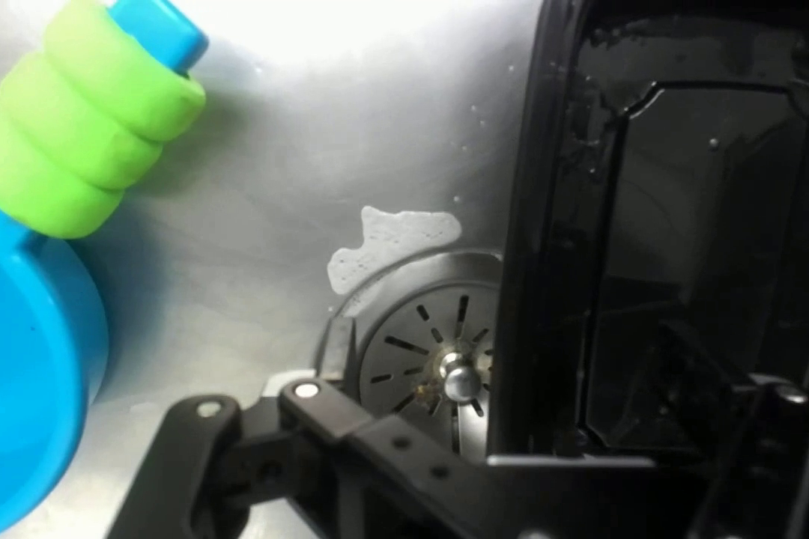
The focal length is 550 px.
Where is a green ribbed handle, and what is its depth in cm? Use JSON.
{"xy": [77, 123], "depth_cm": 12.2}
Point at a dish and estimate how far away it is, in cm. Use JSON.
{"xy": [706, 187], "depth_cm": 18.4}
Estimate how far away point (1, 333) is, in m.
0.188
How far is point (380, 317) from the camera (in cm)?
19.5
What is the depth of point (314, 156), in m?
0.178
